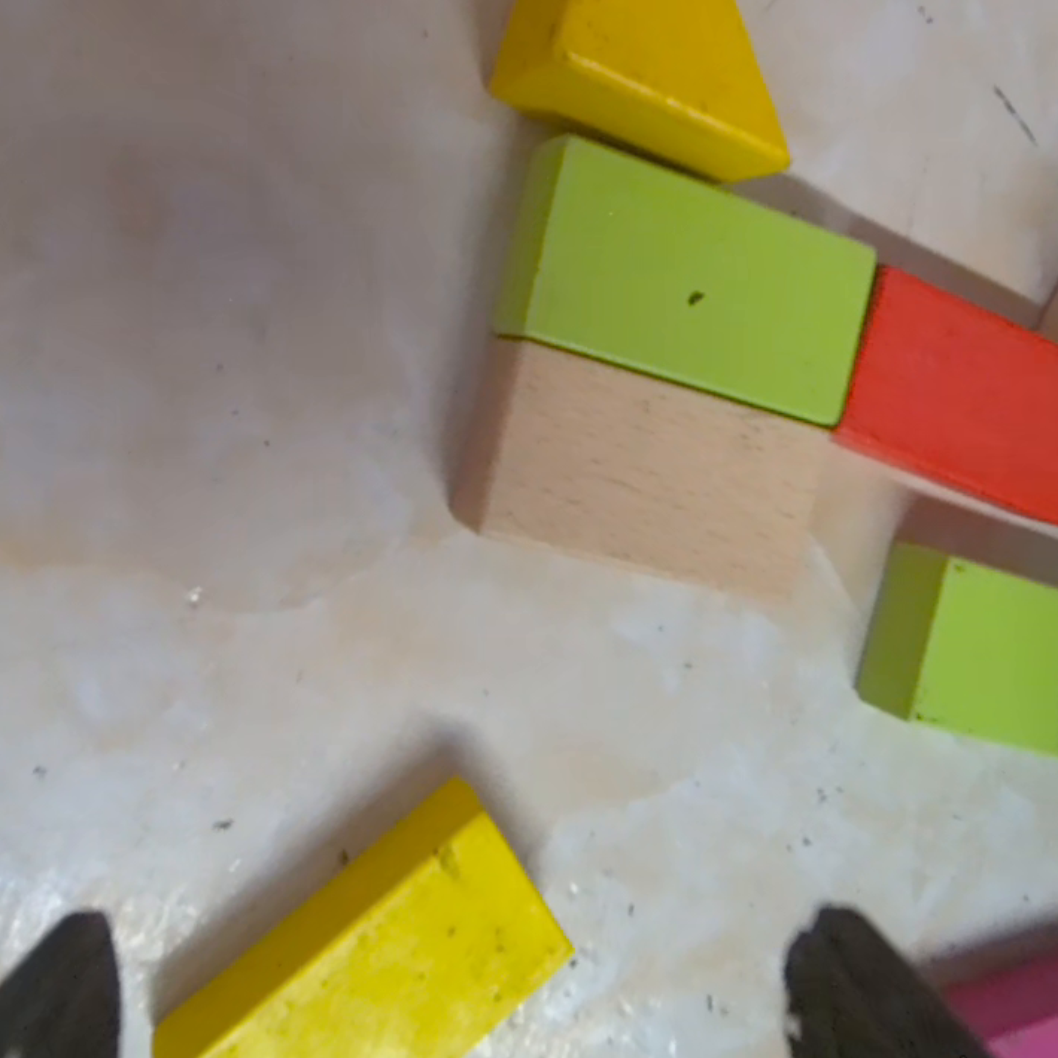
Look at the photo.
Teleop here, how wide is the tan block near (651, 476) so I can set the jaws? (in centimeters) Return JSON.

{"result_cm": 2.8}

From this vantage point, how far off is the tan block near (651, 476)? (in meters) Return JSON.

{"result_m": 0.162}

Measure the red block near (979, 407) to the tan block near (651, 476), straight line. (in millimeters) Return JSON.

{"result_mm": 66}

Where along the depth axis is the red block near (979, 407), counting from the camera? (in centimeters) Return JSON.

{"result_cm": 18.1}

